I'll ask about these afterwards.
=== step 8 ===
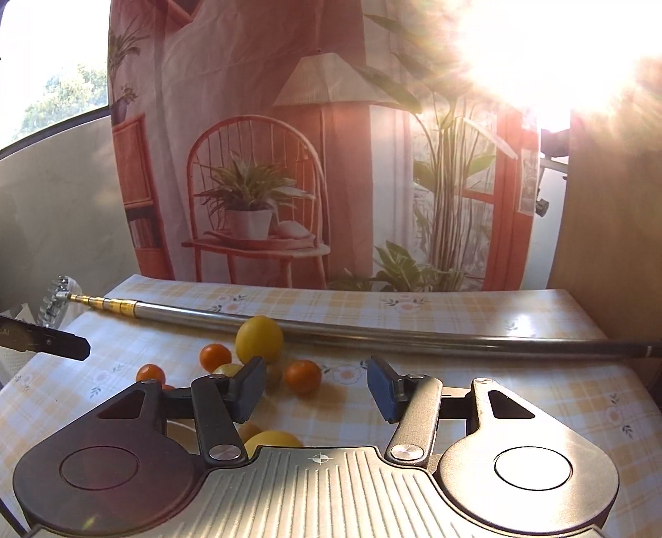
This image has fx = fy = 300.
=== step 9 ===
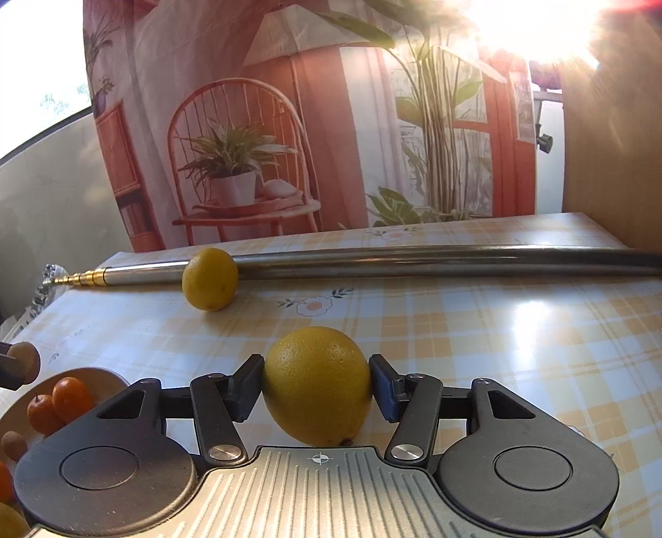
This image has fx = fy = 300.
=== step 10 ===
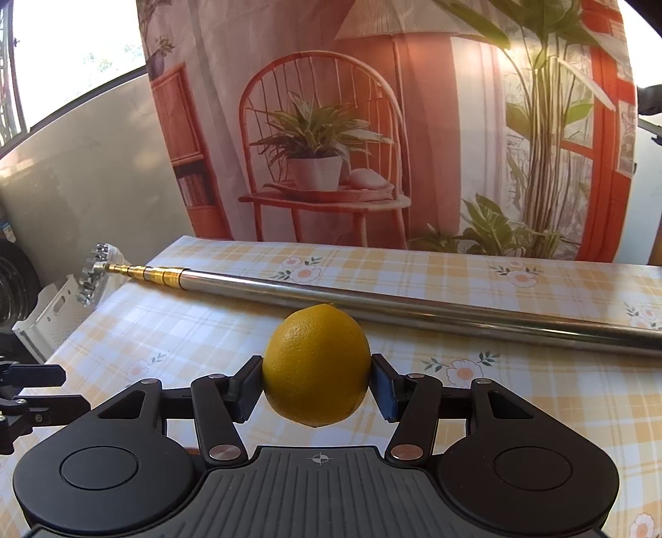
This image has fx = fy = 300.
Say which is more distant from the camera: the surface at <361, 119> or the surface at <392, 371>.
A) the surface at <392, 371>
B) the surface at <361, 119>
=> B
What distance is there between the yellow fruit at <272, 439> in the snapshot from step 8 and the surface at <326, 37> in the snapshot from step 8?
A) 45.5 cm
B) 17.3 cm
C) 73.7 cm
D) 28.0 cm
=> C
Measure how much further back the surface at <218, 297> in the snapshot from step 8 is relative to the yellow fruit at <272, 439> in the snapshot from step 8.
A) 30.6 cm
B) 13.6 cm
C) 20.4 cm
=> A
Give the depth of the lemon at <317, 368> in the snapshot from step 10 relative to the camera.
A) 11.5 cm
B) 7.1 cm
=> A
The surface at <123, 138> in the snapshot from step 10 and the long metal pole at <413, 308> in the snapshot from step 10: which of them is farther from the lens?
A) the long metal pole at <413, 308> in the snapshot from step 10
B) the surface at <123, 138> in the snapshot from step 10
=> B
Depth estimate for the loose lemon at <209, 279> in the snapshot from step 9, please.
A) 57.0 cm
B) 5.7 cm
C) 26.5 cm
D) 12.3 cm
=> C
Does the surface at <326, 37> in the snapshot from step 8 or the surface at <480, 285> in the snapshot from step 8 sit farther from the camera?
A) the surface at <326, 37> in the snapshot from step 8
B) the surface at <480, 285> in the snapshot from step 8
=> B
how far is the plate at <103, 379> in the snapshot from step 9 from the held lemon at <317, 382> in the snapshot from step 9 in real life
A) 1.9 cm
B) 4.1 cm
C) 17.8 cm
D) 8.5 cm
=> C
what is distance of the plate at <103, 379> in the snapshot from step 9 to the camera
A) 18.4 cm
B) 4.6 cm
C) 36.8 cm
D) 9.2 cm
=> A
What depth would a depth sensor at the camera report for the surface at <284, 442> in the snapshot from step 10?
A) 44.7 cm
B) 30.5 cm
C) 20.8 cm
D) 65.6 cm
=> C
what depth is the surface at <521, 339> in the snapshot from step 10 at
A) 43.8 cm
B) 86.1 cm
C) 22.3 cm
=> C
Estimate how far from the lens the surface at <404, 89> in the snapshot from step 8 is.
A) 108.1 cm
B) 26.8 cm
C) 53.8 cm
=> C
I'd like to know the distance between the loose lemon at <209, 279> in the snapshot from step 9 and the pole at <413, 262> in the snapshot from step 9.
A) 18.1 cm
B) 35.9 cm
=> A
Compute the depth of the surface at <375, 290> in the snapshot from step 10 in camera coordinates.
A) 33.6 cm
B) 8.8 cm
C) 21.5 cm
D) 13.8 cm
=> A
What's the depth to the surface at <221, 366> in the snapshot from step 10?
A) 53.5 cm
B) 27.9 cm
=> B
